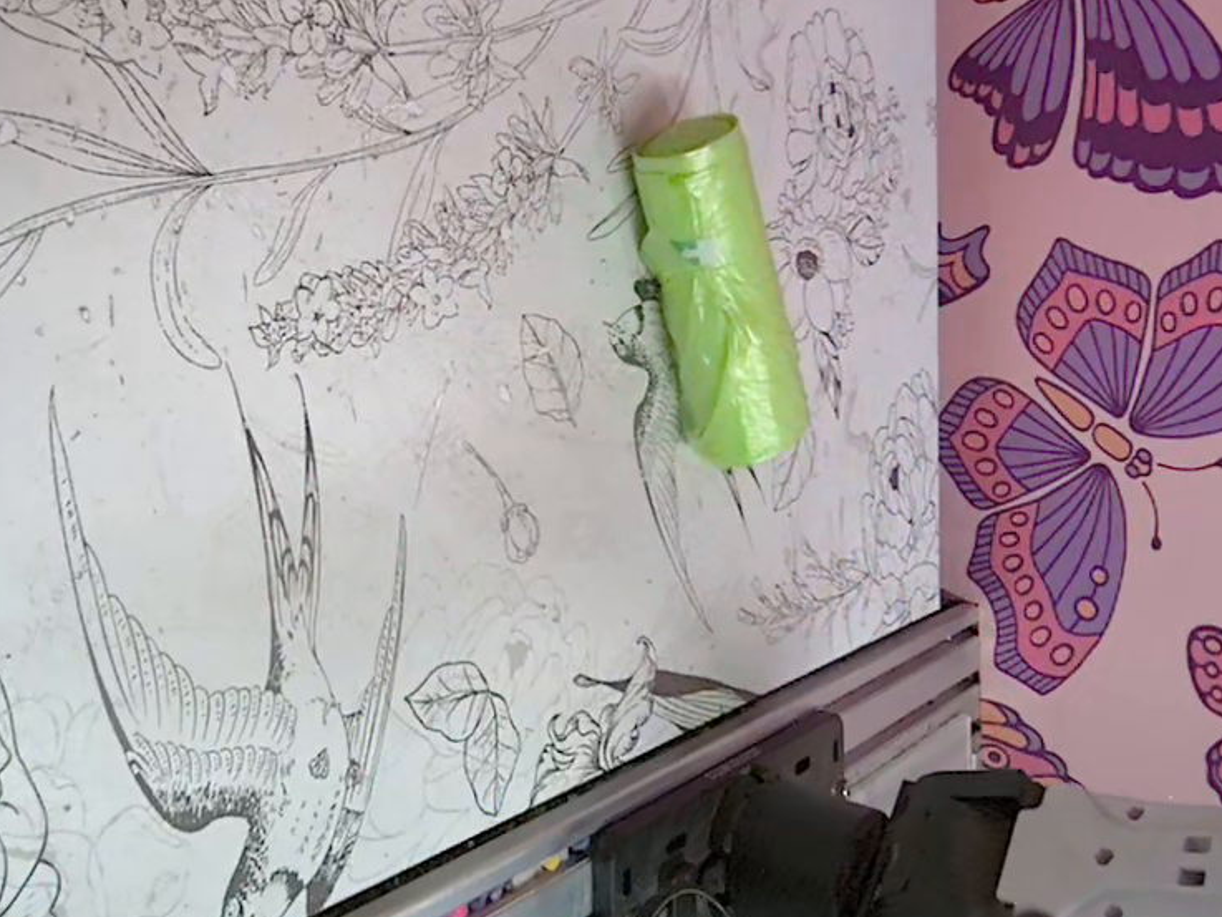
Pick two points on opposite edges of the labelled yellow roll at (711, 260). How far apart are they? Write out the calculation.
Physical size ≈ 14.0 cm
Edges: (681, 123), (757, 464)
Apparent size = √((757 − 681)² + (464 − 123)²) = 349 px
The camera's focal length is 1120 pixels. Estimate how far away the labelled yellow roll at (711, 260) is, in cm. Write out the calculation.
Depth = focal length × physical size / apparent size = 1120 × 14.0 / 349 = 44.9 cm
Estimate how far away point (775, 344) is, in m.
0.47
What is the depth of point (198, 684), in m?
0.32
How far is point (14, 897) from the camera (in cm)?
27.9
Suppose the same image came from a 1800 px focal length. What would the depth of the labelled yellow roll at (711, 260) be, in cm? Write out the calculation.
Depth = focal length × physical size / apparent size = 1800 × 14.0 / 349 = 72.2 cm
